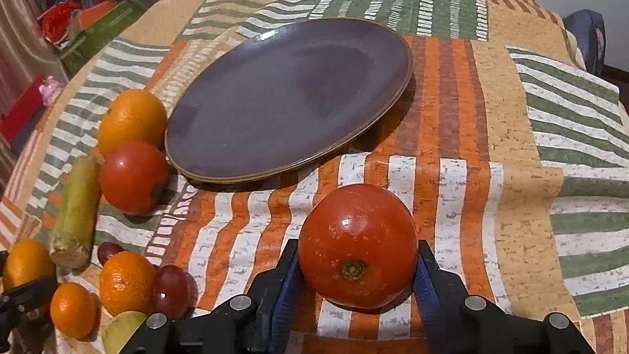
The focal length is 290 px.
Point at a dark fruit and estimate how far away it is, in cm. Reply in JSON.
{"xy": [175, 291], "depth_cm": 10.3}
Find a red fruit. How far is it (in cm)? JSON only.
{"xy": [133, 177], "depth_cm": 13.6}
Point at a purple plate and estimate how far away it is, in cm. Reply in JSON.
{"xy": [299, 88], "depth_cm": 20.7}
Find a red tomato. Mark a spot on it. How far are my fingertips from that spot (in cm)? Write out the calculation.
Where the fingertips would meet: pixel (357, 258), depth ≈ 12.9 cm
Red tomato: pixel (357, 243), depth ≈ 9.2 cm
Ahead = object depth − fingertip depth = 9.2 − 12.9 = -3.7 cm
Right of the fingertips ≈ -0.1 cm
Down from the fingertips ≈ -1.6 cm
Total distance = √(ahead² + right² + down²) = √((-3.7)² + (-0.1)² + (-1.6)²) = 4.0 cm
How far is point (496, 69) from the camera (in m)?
0.198
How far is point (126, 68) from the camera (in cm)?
28.6
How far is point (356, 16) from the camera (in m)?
0.304
